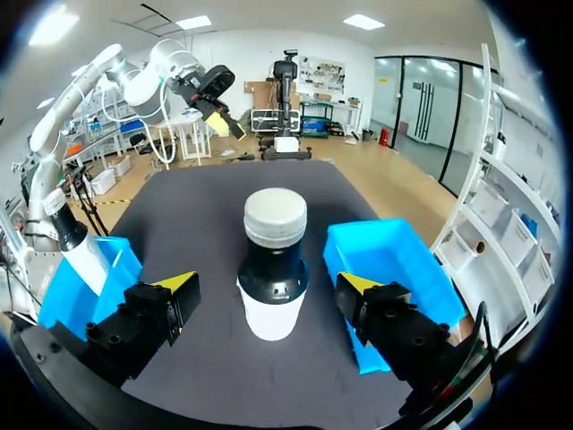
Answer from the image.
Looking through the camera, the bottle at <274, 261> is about 124 mm away.
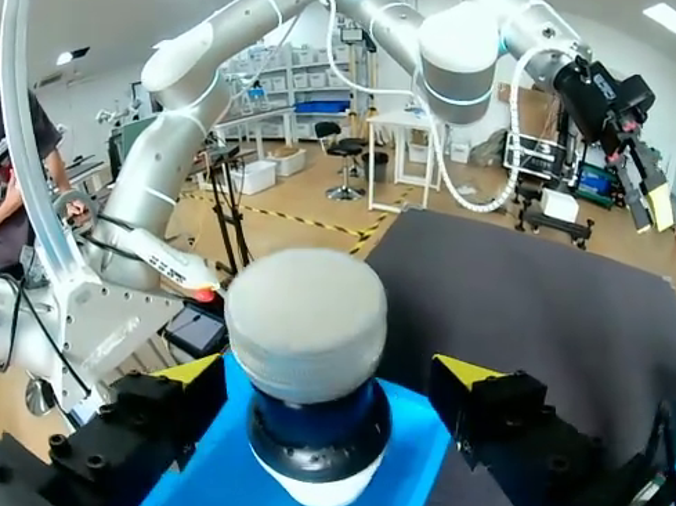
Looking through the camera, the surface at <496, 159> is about 3390 mm away.
